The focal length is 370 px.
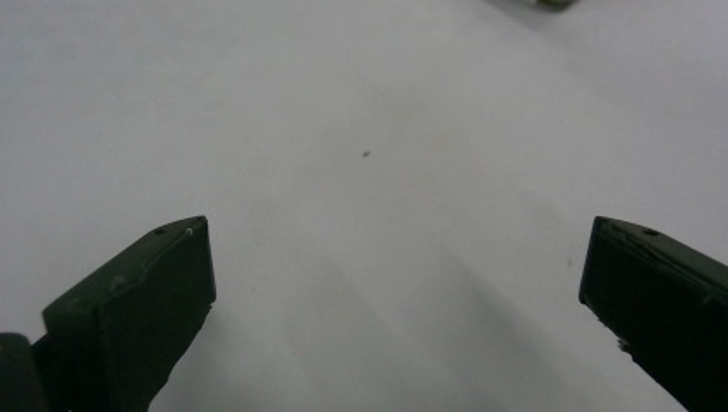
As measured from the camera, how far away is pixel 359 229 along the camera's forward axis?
13.2 centimetres

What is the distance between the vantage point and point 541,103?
163mm

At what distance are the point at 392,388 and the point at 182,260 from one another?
71 millimetres

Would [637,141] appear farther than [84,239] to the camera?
Yes

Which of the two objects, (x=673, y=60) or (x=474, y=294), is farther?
(x=673, y=60)

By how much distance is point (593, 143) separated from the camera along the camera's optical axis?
0.154 meters

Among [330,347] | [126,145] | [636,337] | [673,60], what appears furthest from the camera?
[673,60]

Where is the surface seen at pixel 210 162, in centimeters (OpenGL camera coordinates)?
(-5.8, 1.6, -14.2)

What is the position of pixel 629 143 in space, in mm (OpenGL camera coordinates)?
(111, 26, -155)

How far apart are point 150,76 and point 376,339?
14.4cm

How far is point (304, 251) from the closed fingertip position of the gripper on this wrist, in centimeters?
3.4

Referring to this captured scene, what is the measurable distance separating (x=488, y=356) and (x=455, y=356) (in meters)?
0.010

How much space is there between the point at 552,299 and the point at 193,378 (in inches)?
4.53

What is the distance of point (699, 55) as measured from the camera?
0.596 feet

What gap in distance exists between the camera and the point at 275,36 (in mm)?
174

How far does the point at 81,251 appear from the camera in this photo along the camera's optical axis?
0.124 m

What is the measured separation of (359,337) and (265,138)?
0.084 meters

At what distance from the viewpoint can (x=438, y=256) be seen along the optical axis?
129 mm

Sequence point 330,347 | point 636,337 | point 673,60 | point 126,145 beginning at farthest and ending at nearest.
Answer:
1. point 673,60
2. point 126,145
3. point 330,347
4. point 636,337

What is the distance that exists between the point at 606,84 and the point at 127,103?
210 millimetres

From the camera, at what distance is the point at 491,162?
0.484 ft

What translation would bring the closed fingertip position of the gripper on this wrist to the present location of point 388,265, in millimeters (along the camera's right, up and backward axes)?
(0, -14, -14)

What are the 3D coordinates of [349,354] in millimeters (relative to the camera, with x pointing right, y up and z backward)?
(-4, -45, -113)

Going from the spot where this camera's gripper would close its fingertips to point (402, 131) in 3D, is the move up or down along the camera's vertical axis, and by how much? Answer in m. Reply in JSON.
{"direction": "up", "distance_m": 0.037}

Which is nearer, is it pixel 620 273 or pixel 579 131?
pixel 620 273

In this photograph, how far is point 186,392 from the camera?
0.350ft

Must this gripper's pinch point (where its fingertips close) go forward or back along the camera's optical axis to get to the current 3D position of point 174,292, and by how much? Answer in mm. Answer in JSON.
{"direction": "back", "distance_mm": 39}
